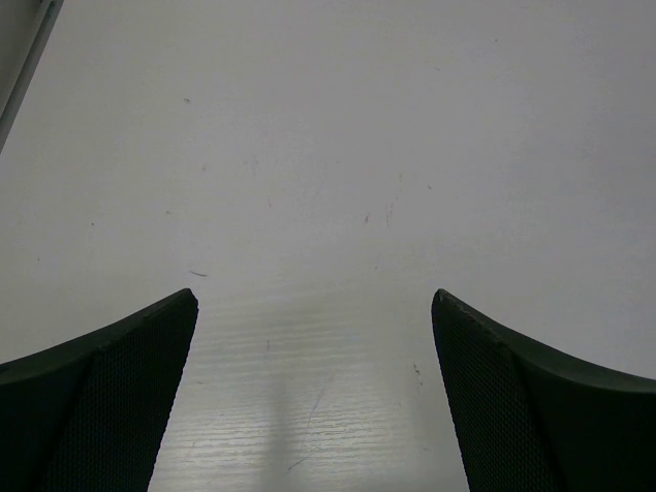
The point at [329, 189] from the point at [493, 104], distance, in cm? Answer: Straight line: 14.5 cm.
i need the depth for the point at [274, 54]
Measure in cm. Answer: The depth is 35.9 cm.
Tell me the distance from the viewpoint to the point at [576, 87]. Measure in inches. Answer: Maybe 12.1 in.
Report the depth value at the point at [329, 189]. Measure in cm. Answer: 28.0 cm.
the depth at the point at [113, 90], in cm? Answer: Approximately 35.4 cm.
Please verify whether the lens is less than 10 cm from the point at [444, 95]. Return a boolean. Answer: False
